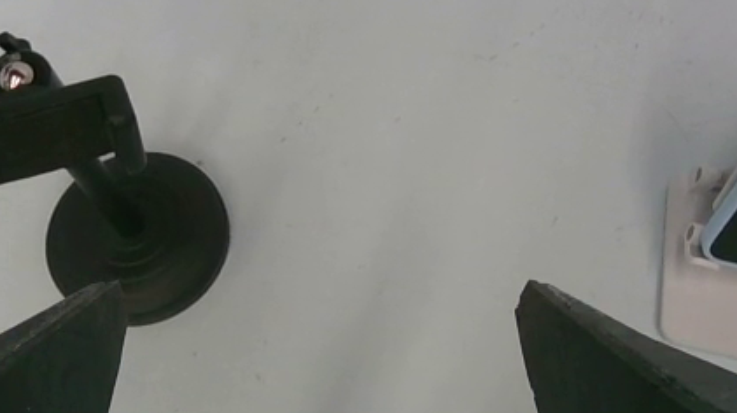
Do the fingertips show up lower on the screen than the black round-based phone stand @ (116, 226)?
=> Yes.
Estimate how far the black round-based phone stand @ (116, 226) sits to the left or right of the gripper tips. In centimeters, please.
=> About 12.0 centimeters to the left, I think.
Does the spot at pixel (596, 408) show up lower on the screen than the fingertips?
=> Yes.
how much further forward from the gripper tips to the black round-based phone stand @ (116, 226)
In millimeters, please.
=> Around 166 millimeters to go.
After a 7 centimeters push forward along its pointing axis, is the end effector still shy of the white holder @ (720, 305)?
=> Yes.
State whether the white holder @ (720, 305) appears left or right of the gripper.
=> Hmm, right.
